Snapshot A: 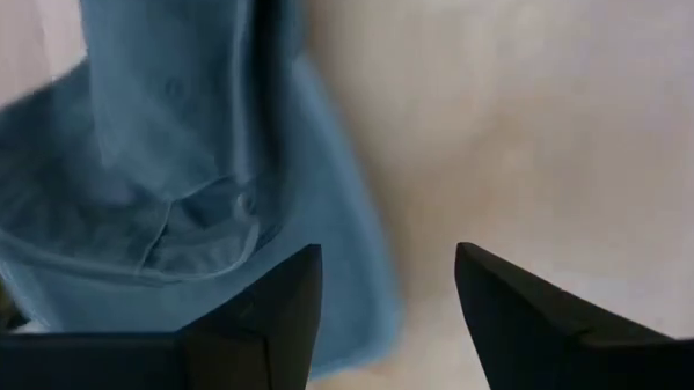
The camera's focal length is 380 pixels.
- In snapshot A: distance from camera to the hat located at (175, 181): 17.4 cm
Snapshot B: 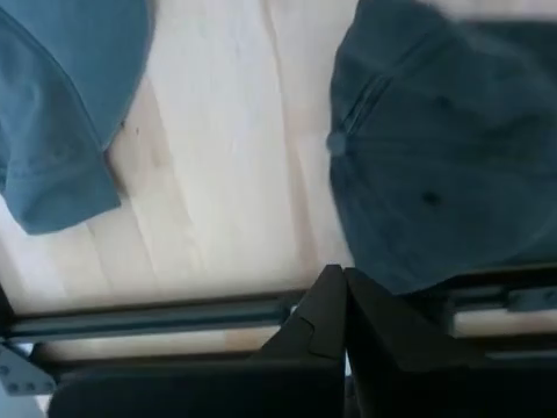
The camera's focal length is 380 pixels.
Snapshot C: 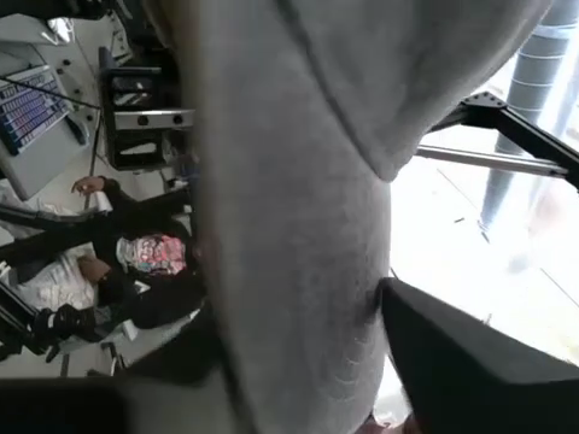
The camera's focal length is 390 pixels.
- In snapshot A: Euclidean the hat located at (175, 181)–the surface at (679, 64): 20.5 cm
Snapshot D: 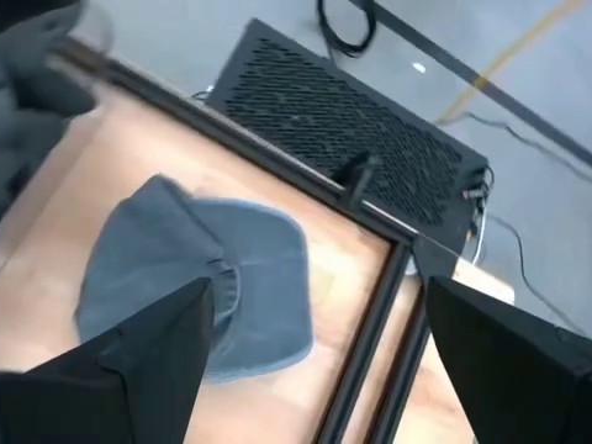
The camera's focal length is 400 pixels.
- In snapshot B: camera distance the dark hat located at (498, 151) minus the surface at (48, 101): -4.1 cm
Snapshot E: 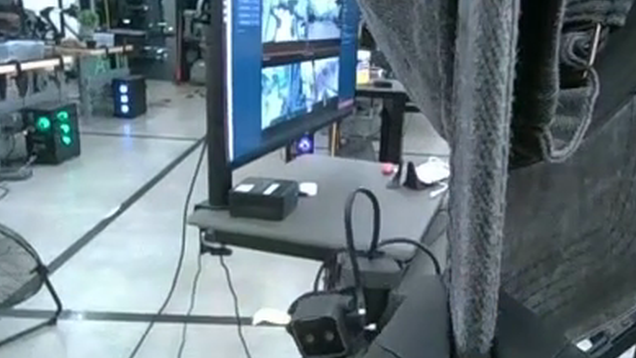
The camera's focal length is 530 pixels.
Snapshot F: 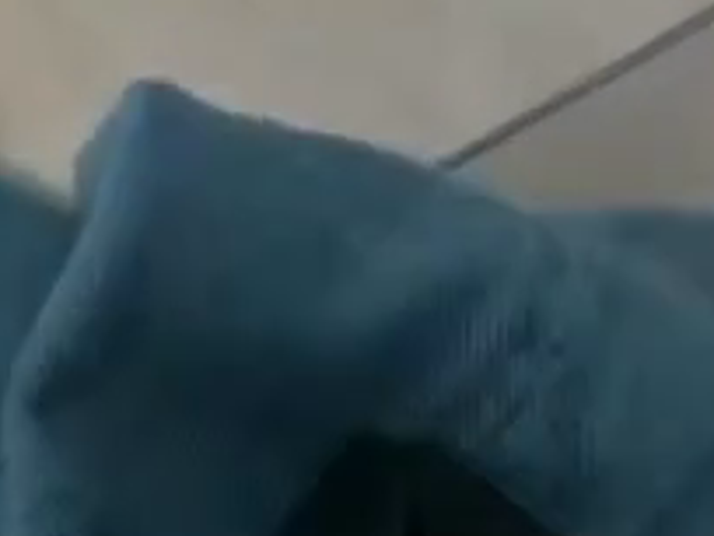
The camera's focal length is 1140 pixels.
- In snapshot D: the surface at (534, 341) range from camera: 6.8 cm
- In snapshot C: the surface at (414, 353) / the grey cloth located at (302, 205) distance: 4.1 cm
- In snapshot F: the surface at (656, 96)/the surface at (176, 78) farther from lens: The surface at (176, 78)
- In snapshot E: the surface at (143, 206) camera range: 392.5 cm
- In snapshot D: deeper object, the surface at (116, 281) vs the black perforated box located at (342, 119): The black perforated box located at (342, 119)
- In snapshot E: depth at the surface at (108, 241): 335.4 cm
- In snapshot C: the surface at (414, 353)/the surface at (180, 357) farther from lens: The surface at (414, 353)
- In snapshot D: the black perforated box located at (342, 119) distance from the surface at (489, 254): 103.5 cm
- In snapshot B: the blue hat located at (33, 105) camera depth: 24.9 cm
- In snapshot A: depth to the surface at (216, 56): 15.9 cm
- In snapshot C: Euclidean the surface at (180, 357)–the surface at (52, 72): 141.2 cm
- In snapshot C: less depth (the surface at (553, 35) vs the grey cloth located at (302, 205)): The grey cloth located at (302, 205)
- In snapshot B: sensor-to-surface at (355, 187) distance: 24.0 cm
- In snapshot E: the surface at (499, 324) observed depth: 7.7 cm
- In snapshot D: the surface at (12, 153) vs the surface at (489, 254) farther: The surface at (489, 254)
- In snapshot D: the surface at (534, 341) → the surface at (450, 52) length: 192.4 cm
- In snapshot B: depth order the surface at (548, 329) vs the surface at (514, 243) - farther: The surface at (548, 329)
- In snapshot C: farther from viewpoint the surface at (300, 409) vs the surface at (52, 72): The surface at (52, 72)
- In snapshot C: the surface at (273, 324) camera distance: 8.4 cm
